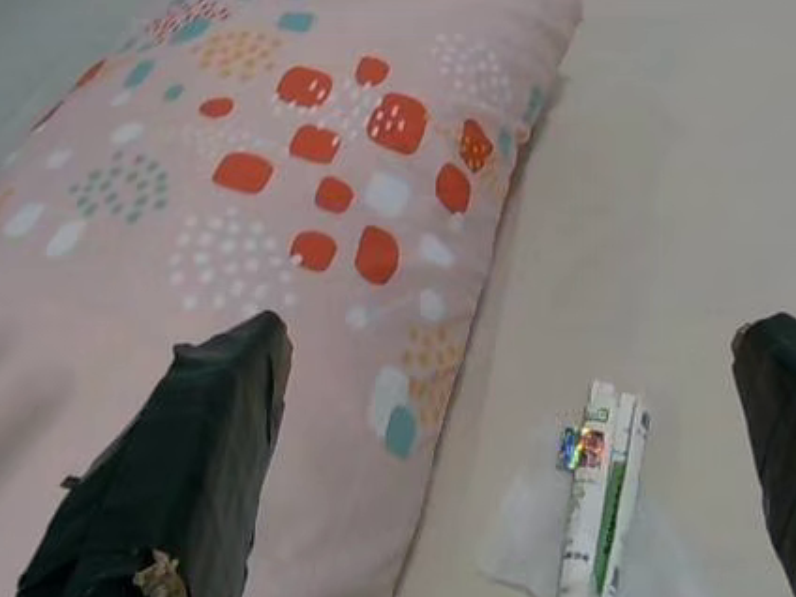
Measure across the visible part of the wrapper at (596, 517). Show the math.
Real size ≈ 3.1 cm
Edge pixels: (569, 513), (632, 523)
Apparent size = √((632 - 569)² + (523 - 513)²) = 64 px
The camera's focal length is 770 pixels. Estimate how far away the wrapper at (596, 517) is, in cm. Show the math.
Depth = focal length × real size / apparent size = 770 × 3.1 / 64 = 37.3 cm
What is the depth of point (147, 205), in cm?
38.4
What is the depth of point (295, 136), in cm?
42.2
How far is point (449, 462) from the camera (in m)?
0.427
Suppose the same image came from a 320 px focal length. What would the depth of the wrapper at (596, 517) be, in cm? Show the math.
Depth = focal length × real size / apparent size = 320 × 3.1 / 64 = 15.5 cm
